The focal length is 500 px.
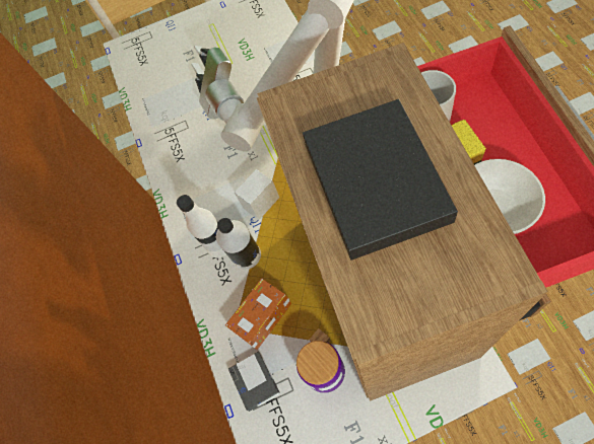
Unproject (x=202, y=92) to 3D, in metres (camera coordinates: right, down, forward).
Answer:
(-0.229, -0.316, 1.231)

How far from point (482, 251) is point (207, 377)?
145.7 cm

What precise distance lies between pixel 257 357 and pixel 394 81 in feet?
2.031

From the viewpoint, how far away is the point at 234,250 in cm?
105.1

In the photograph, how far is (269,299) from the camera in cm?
103.9

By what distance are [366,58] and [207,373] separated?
4.721 ft

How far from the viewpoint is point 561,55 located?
2287mm

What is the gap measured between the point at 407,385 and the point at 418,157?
0.534 meters

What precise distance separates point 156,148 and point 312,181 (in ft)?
2.545

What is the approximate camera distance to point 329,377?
895mm

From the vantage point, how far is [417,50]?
7.984ft

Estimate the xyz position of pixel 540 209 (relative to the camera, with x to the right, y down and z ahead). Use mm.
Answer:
(346, -18, 684)

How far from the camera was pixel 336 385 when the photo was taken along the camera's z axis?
3.198 feet

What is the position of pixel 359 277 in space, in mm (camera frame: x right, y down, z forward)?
(79, 69, 618)

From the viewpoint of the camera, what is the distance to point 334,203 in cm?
62.8

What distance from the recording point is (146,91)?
1.434m

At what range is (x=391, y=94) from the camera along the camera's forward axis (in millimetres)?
728
